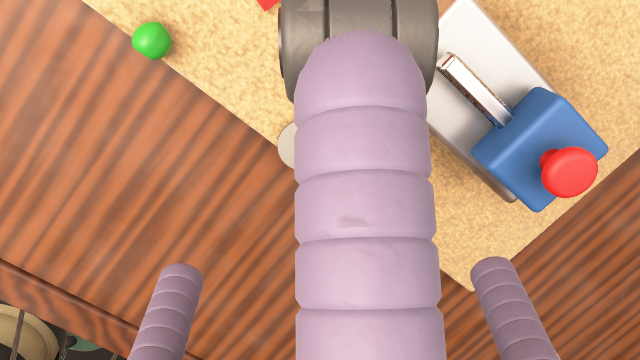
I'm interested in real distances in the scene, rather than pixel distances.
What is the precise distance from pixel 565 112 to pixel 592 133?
2.3 cm

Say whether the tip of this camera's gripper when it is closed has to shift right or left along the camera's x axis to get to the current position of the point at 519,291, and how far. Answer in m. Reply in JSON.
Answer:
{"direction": "right", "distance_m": 0.053}

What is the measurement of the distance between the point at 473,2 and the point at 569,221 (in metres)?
0.241

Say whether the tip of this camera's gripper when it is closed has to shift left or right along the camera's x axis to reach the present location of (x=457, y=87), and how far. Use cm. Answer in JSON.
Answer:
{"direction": "right", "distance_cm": 7.2}

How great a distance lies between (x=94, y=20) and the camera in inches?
11.30

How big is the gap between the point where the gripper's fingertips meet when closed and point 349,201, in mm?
92

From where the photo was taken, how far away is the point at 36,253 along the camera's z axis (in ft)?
1.160

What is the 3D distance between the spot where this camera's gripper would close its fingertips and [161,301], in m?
0.058

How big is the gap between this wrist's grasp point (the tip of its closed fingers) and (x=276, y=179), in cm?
22.1

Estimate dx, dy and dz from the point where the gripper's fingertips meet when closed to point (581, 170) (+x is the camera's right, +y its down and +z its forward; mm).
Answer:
(130, -11, 102)

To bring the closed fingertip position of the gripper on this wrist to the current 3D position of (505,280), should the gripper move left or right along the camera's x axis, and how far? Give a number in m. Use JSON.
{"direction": "right", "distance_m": 0.050}

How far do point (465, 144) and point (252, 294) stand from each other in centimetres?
22.3

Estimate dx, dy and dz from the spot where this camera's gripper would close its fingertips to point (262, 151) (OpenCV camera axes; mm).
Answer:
(-48, -28, 206)

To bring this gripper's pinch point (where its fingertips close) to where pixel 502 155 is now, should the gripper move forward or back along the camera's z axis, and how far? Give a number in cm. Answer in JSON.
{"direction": "forward", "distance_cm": 12.0}

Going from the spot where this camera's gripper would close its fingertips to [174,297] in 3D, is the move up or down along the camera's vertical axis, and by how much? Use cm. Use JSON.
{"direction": "down", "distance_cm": 2.8}

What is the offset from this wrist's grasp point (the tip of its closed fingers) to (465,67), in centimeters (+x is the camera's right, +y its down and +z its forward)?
(7.4, -6.7, 11.5)

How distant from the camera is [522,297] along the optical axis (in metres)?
0.130

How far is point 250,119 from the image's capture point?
0.311m

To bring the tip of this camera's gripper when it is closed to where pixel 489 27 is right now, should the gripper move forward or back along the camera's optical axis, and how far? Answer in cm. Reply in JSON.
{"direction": "forward", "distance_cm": 12.1}

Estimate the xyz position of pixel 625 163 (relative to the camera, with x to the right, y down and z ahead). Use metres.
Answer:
(0.254, -0.014, 0.376)
